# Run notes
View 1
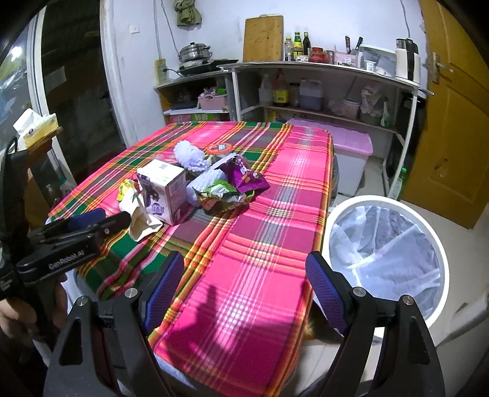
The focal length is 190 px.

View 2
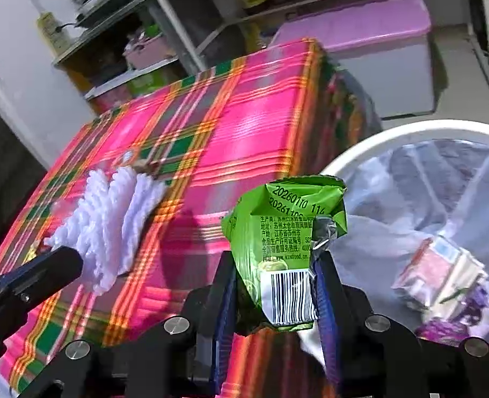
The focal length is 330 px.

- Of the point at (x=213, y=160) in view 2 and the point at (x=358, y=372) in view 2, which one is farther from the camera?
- the point at (x=213, y=160) in view 2
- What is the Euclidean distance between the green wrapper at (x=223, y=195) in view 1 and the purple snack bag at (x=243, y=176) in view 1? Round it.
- roughly 5cm
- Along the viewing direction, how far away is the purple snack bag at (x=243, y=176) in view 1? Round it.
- roughly 24cm
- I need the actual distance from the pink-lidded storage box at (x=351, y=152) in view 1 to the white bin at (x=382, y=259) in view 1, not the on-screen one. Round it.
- roughly 67cm
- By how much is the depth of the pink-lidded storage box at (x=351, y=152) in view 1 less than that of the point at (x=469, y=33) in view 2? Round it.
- 19cm
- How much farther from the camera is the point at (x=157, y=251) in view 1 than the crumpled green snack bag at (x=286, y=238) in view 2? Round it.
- 9cm
